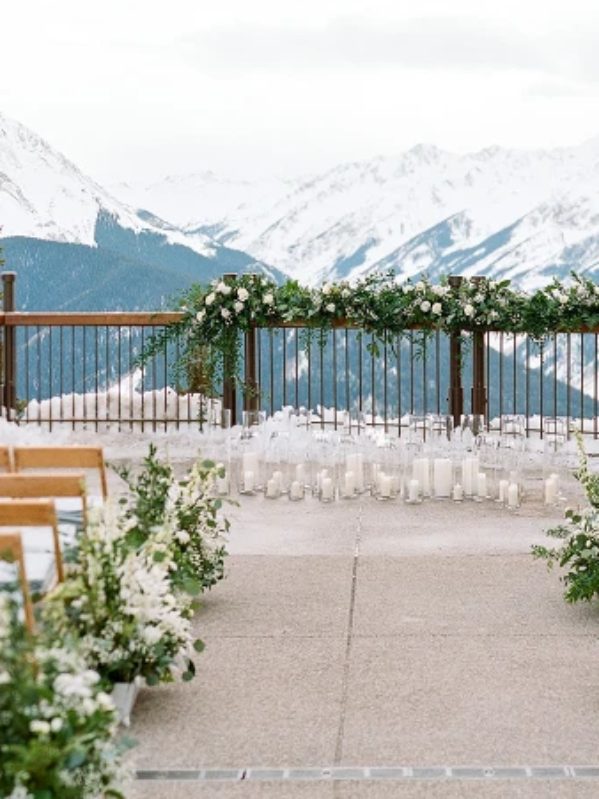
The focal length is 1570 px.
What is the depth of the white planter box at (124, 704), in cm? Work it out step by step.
Opposite edges: (124, 681), (124, 727)
Real span ≈ 17.4 cm
Span in pixels = 727 - 681 = 46 px
Distance from the camera = focal length × real span / span in pixels = 1570 × 17.4 / 46 = 593.9 cm
